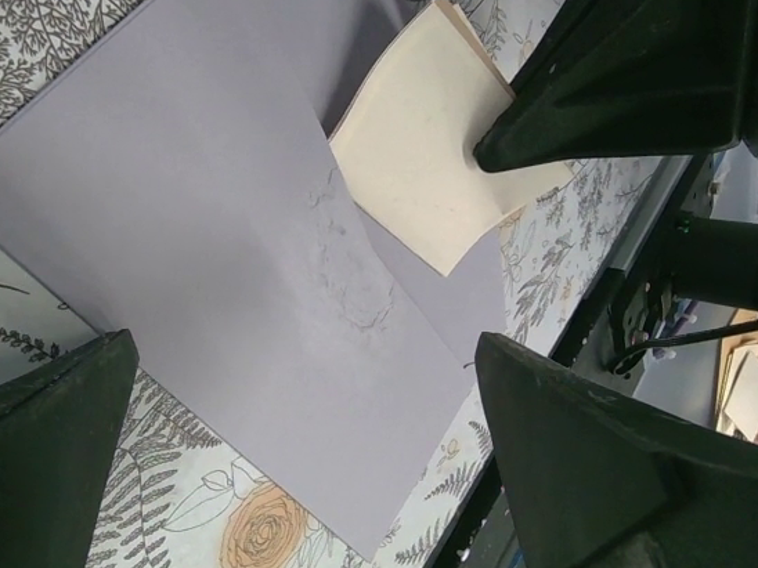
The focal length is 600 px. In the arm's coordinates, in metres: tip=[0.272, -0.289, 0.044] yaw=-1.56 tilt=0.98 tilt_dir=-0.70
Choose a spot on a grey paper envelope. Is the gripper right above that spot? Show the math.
Grey paper envelope: pixel (155, 188)
Spot straight below the gripper: (218, 318)
Offset right in the picture ≈ -0.020 m
Offset up in the picture ≈ 0.038 m
Picture right, in the arm's axes = (cos(yaw), sin(yaw)) = (cos(-1.56), sin(-1.56)) = (0.011, -1.000)
Picture up, in the arm's axes = (-sin(yaw), cos(yaw)) = (1.000, 0.011)
Move = offset right × picture right + offset up × picture up = -0.020 × (0.011, -1.000) + 0.038 × (1.000, 0.011) = (0.038, 0.020) m
Target = tip + move = (0.272, -0.289) + (0.038, 0.020) = (0.310, -0.269) m
Length of the move = √(0.038² + 0.020²) = 0.043 m
Lined up (within 0.02 m)? 0.043 ≥ 0.02, so no
